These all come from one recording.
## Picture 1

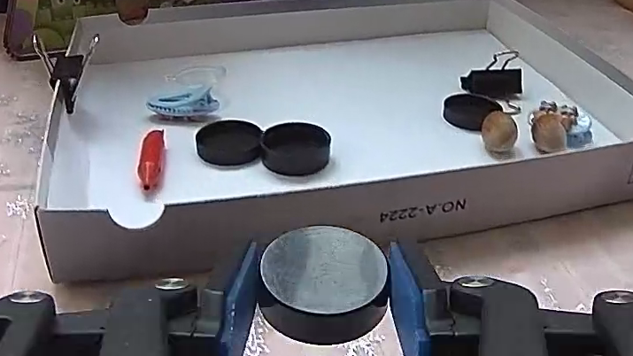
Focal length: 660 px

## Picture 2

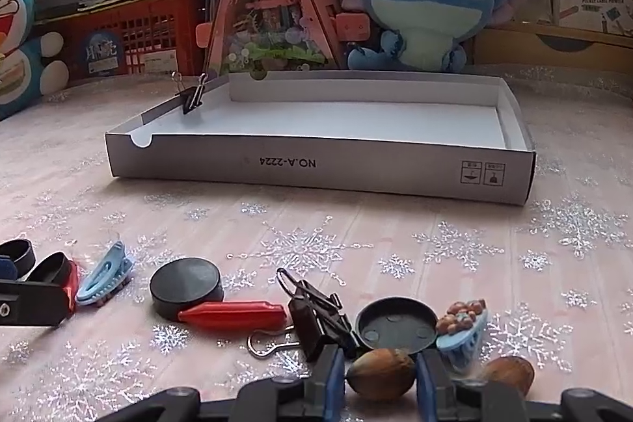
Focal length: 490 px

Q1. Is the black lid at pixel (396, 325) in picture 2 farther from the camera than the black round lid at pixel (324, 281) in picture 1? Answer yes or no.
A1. Yes

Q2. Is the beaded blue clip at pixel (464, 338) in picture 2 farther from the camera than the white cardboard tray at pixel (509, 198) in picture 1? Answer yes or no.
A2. No

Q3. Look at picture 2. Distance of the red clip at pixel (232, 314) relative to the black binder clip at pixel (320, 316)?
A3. ~38 mm

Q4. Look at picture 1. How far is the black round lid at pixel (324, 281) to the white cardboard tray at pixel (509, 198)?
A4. ~158 mm

